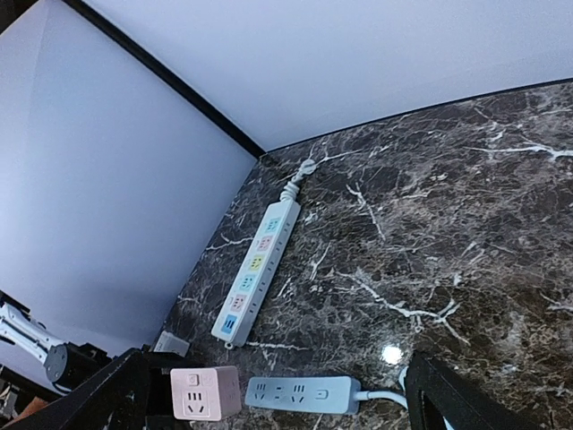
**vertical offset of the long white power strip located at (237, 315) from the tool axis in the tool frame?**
down 29.2 centimetres

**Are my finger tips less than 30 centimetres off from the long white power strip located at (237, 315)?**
no

